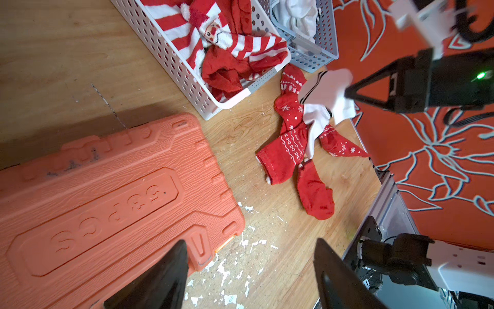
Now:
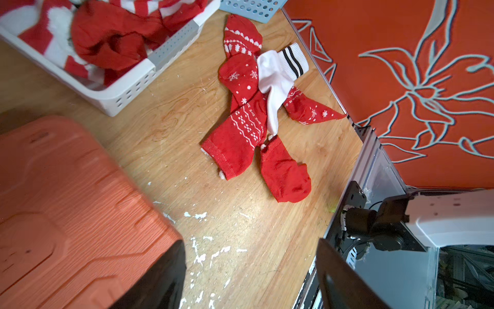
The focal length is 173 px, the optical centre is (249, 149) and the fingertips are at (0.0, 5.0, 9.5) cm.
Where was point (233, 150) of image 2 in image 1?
[279, 163]
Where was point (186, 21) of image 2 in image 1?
[268, 67]
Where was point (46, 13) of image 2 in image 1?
[196, 52]
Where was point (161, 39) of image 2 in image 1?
[247, 75]
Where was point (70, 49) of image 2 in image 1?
[199, 74]
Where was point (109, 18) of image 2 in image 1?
[224, 59]
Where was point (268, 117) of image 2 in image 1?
[308, 143]
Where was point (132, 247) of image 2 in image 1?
[216, 210]
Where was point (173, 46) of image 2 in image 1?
[261, 83]
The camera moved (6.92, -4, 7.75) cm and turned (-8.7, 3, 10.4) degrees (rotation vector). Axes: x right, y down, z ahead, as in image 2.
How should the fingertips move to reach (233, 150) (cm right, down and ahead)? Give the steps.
Match in image 1: (279, 163)
Lens distortion: small
With the camera's turn undone = (279, 163) rotated by (8.7, -3, -10.4) degrees = (269, 132)
Shift in x = 269 − 233 = 36 px
Pixels from centre = 269 − 249 = 20 px
Depth = (focal length × move right − pixels from centre × move ahead) / shift = (173 × 6.92 − 20 × 7.75) / 36 = (1197.16 − 155) / 36 = 1042.16 / 36 = 28.9 cm
Right of the camera = (x − centre x) × depth / focal length = (233 − 249) × 28.9 / 173 = -2.7 cm
Down from the camera = (y − centre y) × depth / focal length = (150 − 149) × 28.9 / 173 = 0.2 cm
Offset = (right, down, depth) − fingertips = (-2.7, 0.2, 28.9) − (0.0, 5.0, 9.5) = (-2.7, -4.8, 19.4) cm
Would the fingertips close on that exact spot? no
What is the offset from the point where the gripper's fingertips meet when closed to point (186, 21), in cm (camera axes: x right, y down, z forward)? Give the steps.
Match in image 1: (268, 67)
Lens distortion: small
With the camera's turn undone = (268, 67) rotated by (8.7, -3, -10.4) degrees = (241, 31)
Shift in x = 241 − 186 = 55 px
Pixels from centre = 241 − 249 = -8 px
Depth = (focal length × move right − pixels from centre × move ahead) / shift = (173 × 6.92 − (-8) × 7.75) / 55 = (1197.16 − (-62)) / 55 = 1259.16 / 55 = 22.9 cm
Right of the camera ≈ -8.4 cm
Down from the camera ≈ -15.8 cm
Offset = (right, down, depth) − fingertips = (-8.4, -15.8, 22.9) − (0.0, 5.0, 9.5) = (-8.4, -20.8, 13.4) cm
Would the fingertips close on that exact spot? no
